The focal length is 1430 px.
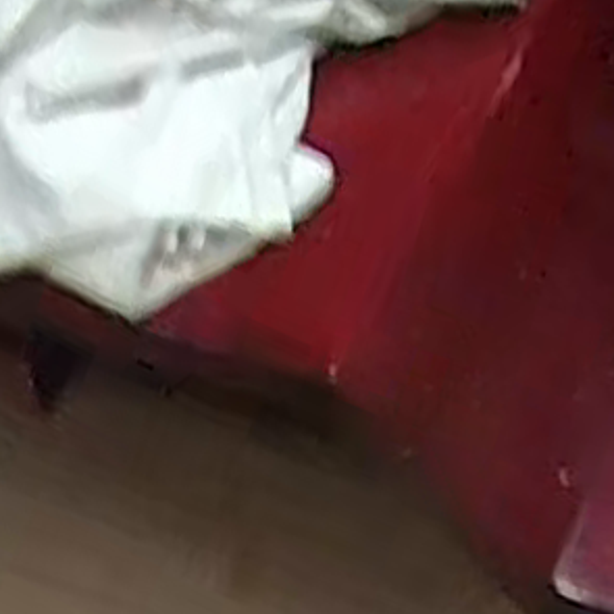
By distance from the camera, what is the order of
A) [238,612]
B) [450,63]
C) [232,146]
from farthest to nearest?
[238,612], [450,63], [232,146]

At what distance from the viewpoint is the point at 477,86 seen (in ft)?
3.863

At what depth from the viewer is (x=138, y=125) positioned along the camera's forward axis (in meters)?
1.044

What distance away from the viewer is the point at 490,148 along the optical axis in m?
1.208

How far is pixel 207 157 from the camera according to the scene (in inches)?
41.54

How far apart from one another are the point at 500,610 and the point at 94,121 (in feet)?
2.528

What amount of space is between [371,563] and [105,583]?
1.024 ft

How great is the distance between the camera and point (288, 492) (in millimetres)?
1570

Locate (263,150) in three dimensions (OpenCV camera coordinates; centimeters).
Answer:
(-3.3, -11.5, 106.6)

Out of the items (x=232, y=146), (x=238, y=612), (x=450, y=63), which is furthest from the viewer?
(x=238, y=612)

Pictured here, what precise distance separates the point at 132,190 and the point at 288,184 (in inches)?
4.50

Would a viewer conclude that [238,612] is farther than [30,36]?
Yes

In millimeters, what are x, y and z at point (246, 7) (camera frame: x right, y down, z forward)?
(-49, -239, 1158)

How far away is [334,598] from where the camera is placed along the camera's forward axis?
1583 mm

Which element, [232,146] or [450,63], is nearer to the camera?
[232,146]

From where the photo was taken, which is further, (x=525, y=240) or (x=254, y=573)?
(x=254, y=573)

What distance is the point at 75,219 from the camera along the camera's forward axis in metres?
1.001

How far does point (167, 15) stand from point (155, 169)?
157mm

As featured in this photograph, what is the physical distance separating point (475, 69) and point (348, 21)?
0.111 m

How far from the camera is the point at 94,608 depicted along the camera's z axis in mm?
1620

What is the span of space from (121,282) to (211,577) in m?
0.730

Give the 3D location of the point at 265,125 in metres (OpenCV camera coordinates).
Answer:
(-0.031, -0.135, 1.076)

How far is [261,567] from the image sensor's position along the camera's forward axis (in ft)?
5.268
